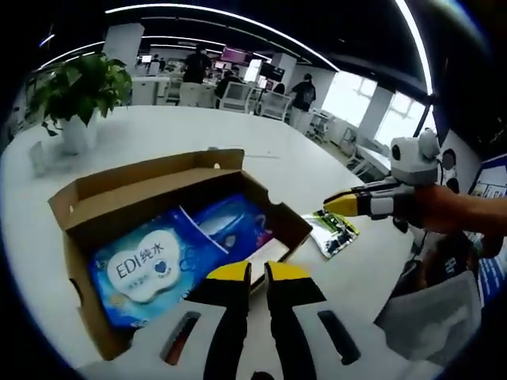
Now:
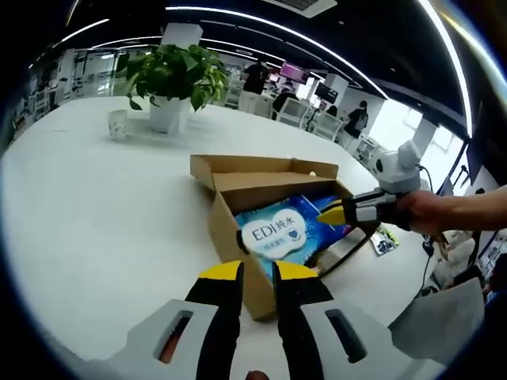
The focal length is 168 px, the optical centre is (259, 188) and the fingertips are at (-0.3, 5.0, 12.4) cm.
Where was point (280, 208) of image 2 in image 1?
[148, 230]
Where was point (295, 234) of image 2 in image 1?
[164, 267]
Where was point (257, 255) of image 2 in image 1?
[122, 297]
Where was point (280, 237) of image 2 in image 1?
[144, 272]
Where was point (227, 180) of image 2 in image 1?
[89, 207]
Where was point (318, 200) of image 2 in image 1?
[212, 207]
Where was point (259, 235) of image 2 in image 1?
[123, 271]
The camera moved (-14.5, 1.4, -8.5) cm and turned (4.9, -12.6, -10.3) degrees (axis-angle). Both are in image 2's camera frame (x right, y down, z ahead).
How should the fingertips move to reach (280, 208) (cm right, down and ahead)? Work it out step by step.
Match in image 1: (148, 230)
Lens distortion: too large to triangulate
Estimated depth ≈ 28.3 cm
Right of the camera = (x - centre x) · depth / focal length = (280 - 259) · 28.3 / 168 = 3.5 cm
Down from the camera = (y - centre y) · depth / focal length = (208 - 188) · 28.3 / 168 = 3.4 cm
From the fingertips = (right, down, depth) - fingertips = (3.5, 3.4, 28.3) - (-0.3, 5.0, 12.4) = (3.8, -1.6, 15.9) cm
If I closed now, would that point be between the fingertips? no
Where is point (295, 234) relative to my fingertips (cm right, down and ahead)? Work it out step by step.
Match in image 1: (164, 267)
Lens distortion: too large to triangulate
Estimated depth ≈ 25.3 cm
Right of the camera ≈ 5.7 cm
Down from the camera ≈ 7.1 cm
From the fingertips = (right, down, depth) - fingertips = (5.7, 7.1, 25.3) - (-0.3, 5.0, 12.4) = (6.0, 2.1, 12.9) cm
If I closed now, would that point be between the fingertips? no
